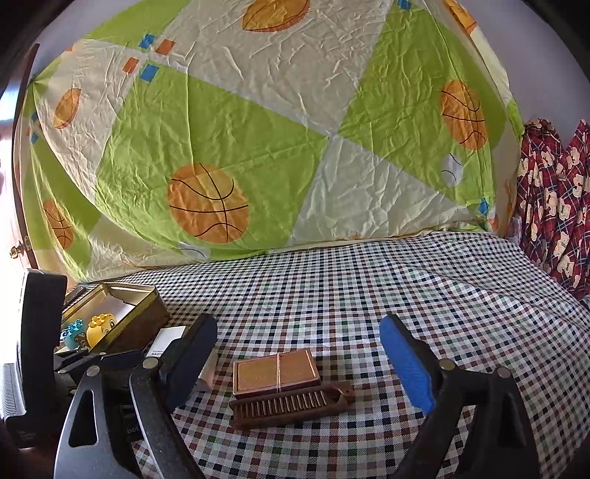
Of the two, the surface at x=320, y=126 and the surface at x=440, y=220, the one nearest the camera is the surface at x=320, y=126.
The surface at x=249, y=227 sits forty centimetres from the camera.
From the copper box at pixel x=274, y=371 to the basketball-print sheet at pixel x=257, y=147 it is thirty-three centimetres.
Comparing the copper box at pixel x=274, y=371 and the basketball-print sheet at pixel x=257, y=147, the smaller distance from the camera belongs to the copper box.
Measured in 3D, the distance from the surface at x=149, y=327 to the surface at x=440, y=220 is fifty-four centimetres.
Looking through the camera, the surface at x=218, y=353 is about twenty-two centimetres away.
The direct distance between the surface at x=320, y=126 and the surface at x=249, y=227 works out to twenty-two centimetres.
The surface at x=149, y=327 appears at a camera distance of twenty-five centimetres.
